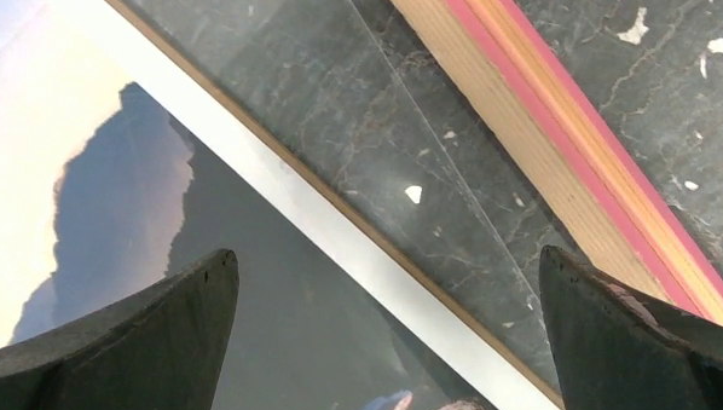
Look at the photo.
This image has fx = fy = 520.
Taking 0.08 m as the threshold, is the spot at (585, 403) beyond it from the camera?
yes
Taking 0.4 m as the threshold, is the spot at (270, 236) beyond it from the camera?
no
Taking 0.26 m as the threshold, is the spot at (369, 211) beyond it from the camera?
no
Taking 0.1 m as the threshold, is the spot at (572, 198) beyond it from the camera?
yes
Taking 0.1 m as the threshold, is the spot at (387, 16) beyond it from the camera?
yes
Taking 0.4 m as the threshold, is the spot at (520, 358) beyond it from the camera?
no
